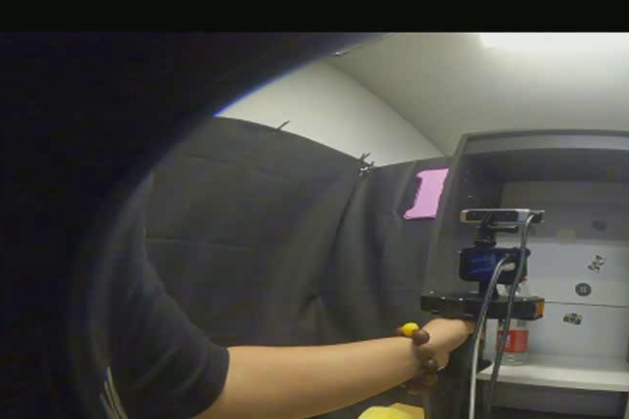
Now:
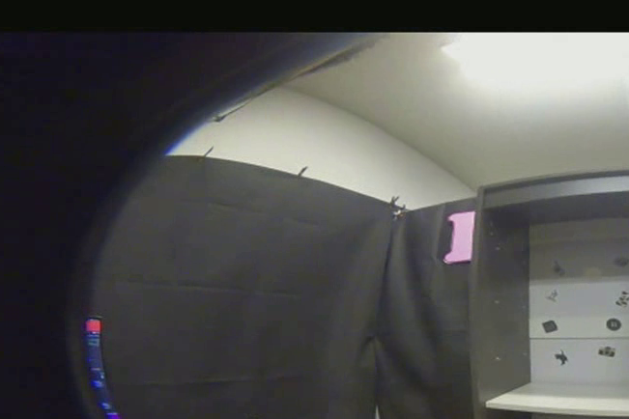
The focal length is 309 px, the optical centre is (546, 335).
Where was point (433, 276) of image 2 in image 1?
[390, 232]
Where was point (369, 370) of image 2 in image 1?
[311, 331]
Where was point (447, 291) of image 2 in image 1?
[403, 248]
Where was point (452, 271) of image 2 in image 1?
[411, 228]
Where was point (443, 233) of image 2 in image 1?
[409, 189]
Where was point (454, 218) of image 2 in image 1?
[423, 175]
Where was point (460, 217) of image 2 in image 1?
[429, 174]
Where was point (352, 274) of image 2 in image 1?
[304, 227]
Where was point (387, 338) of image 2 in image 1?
[333, 296]
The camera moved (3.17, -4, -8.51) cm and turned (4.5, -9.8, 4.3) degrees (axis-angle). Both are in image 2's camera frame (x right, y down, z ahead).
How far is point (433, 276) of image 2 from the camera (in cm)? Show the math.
In image 1: (390, 232)
Lens distortion: too large to triangulate
Estimated depth ≈ 110.2 cm
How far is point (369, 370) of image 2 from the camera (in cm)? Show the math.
In image 1: (311, 331)
Lens distortion: too large to triangulate
Estimated depth ≈ 105.9 cm
